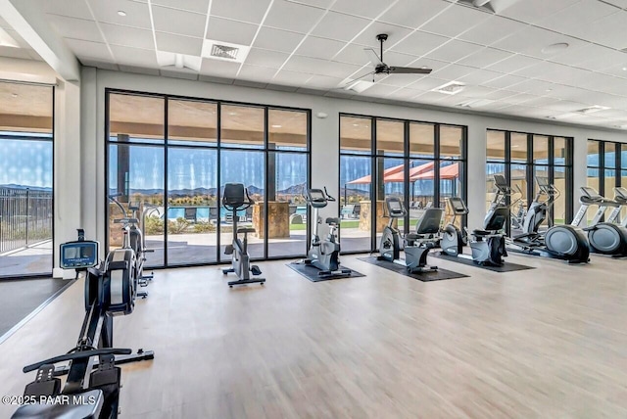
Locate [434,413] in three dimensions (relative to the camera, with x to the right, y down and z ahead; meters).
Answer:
(0.76, 1.28, 2.18)

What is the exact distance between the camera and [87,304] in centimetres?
206

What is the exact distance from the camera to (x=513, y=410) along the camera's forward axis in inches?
86.5

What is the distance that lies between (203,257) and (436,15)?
5972 mm

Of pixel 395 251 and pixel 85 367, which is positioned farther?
pixel 395 251

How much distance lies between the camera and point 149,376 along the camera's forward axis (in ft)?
8.77

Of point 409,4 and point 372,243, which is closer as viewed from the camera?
point 409,4

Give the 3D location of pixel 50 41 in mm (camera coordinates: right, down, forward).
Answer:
(-3467, -2215, 4590)

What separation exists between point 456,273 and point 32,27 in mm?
6948

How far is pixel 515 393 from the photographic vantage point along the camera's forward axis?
2.40 meters

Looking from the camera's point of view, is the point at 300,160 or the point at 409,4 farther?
the point at 300,160

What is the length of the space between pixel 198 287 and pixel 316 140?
417 centimetres

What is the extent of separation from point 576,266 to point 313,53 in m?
6.40

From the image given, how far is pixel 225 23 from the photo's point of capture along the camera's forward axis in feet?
15.2

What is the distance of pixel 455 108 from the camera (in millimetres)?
9070

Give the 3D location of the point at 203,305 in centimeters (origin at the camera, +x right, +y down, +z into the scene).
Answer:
(-140, 123, 443)

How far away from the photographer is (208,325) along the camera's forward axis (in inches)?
147

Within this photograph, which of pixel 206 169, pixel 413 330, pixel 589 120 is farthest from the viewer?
pixel 589 120

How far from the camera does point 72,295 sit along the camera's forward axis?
494 cm

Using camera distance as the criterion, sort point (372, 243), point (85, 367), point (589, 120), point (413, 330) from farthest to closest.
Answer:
1. point (589, 120)
2. point (372, 243)
3. point (413, 330)
4. point (85, 367)

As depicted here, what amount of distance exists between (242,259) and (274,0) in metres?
3.64

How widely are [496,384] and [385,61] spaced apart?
5121mm

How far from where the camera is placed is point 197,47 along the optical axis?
17.6 ft
